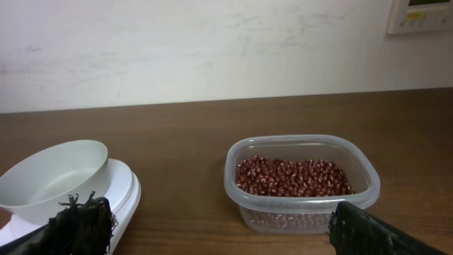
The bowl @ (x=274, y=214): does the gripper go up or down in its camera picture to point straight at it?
Go down.

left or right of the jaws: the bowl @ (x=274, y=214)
That's right.

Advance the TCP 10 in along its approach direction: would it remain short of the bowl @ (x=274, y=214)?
No

